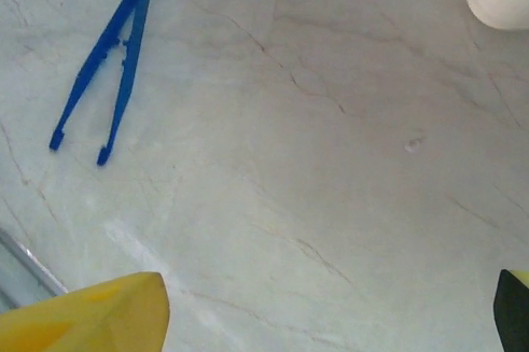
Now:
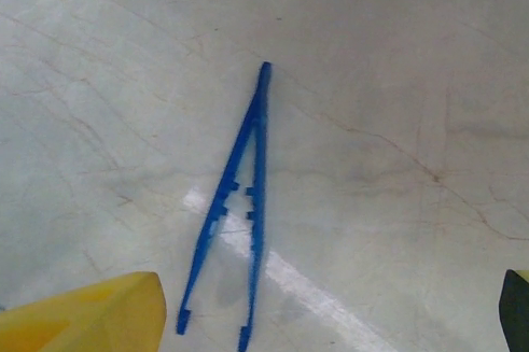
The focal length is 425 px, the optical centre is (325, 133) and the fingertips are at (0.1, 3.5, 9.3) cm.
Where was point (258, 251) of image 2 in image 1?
[126, 91]
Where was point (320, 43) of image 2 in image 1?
out of view
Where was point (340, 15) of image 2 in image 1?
out of view
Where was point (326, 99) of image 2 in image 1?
out of view
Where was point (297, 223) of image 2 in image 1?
[160, 74]
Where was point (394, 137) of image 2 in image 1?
[237, 18]
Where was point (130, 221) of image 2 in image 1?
[29, 65]
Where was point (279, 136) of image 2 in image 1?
[155, 11]
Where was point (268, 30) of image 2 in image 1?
out of view
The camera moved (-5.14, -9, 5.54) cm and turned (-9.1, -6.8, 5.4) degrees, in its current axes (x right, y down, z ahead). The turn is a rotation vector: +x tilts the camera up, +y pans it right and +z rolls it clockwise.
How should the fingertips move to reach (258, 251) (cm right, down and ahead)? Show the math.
Match in image 1: (126, 91)
Lens distortion: small
With the camera's turn undone = (126, 91) rotated by (9.1, 6.8, -5.4) degrees = (174, 41)
Parallax in y = 41 - 251 = -210 px
Pixels from centre = 41 - 133 = -92 px
Depth = (focal length × move down - pixels from centre × move ahead) / parallax = (425 × (-9) - (-92) × 5.54) / (-210) = (-3825 - (-509.68)) / (-210) = -3315.32 / (-210) = 15.8 cm
Right of the camera = (x - centre x) × depth / focal length = (258 - 325) × 15.8 / 425 = -2.5 cm
Down from the camera = (y - centre y) × depth / focal length = (251 - 133) × 15.8 / 425 = 4.4 cm
From the fingertips = (right, down, depth) - fingertips = (-2.5, 4.4, 15.8) - (0.1, 3.5, 9.3) = (-2.6, 0.9, 6.5) cm
Between the fingers? no
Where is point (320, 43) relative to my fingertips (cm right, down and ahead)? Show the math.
Match in image 1: out of view, so can't triangulate
Depth by eye ≈ 15.3 cm
Right of the camera = (x - centre x) × depth / focal length = (320 - 325) × 15.3 / 425 = -0.2 cm
Down from the camera = (y - centre y) × depth / focal length = (43 - 133) × 15.3 / 425 = -3.2 cm
From the fingertips = (right, down, depth) - fingertips = (-0.2, -3.2, 15.3) - (0.1, 3.5, 9.3) = (-0.3, -6.7, 6.0) cm
Between the fingers? no
